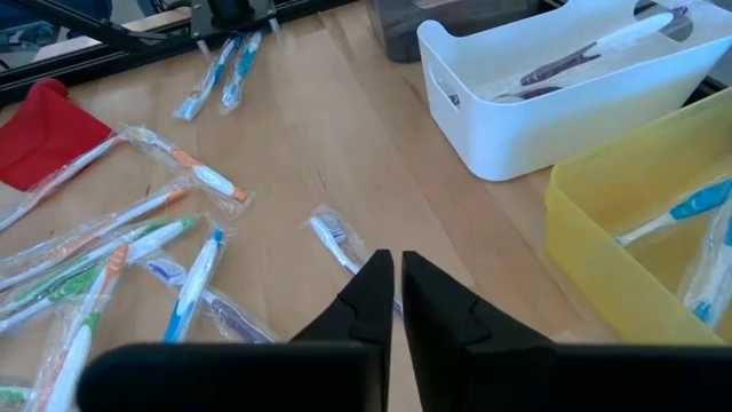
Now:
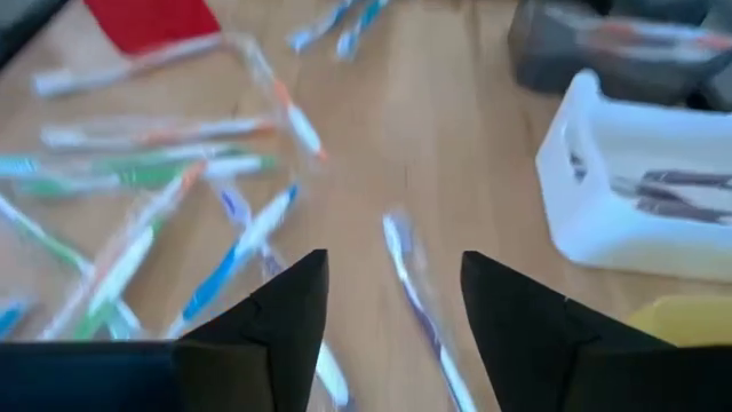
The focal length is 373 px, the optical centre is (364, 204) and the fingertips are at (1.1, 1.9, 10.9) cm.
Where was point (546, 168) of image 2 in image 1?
[438, 114]
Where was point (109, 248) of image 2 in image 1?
[46, 365]
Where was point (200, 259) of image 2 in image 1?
[148, 334]
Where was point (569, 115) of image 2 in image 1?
[427, 60]
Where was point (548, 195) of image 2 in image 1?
[448, 135]
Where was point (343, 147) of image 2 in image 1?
[256, 178]
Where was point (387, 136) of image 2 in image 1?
[292, 153]
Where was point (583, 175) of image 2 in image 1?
[460, 102]
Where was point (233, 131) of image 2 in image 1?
[148, 209]
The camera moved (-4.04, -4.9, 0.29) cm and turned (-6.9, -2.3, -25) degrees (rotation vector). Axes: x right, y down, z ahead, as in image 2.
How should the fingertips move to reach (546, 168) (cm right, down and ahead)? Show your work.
In image 1: (438, 114)
Lens distortion: small
Without the rotation = (438, 114) rotated by (6.9, 2.3, 25) degrees = (498, 110)
Disparity in y = 110 - 168 = -58 px
Pixels from centre = 110 - 204 = -94 px
Depth = (focal length * move down - pixels from centre * move ahead) / disparity = (373 * (-4.9) - (-94) * 0.29) / (-58) = (-1827.7 - (-27.26)) / (-58) = -1800.44 / (-58) = 31.0 cm
Right of the camera = (x - centre x) * depth / focal length = (546 - 364) * 31.0 / 373 = 15.1 cm
Down from the camera = (y - centre y) * depth / focal length = (168 - 204) * 31.0 / 373 = -3.0 cm
Offset = (right, down, depth) - fingertips = (15.1, -3.0, 31.0) - (1.1, 1.9, 10.9) = (14.0, -4.9, 20.1) cm
Between the fingers? no
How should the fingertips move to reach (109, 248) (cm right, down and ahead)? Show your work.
In image 1: (46, 365)
Lens distortion: small
Without the rotation = (46, 365) rotated by (6.9, 2.3, 25) degrees = (51, 175)
Disparity in y = 175 - 248 = -73 px
Pixels from centre = 175 - 204 = -29 px
Depth = (focal length * move down - pixels from centre * move ahead) / disparity = (373 * (-4.9) - (-29) * 0.29) / (-73) = (-1827.7 - (-8.41)) / (-73) = -1819.29 / (-73) = 24.9 cm
Right of the camera: about -17.2 cm
Down from the camera: about 3.0 cm
Offset = (right, down, depth) - fingertips = (-17.2, 3.0, 24.9) - (1.1, 1.9, 10.9) = (-18.3, 1.1, 14.0) cm
Between the fingers? no
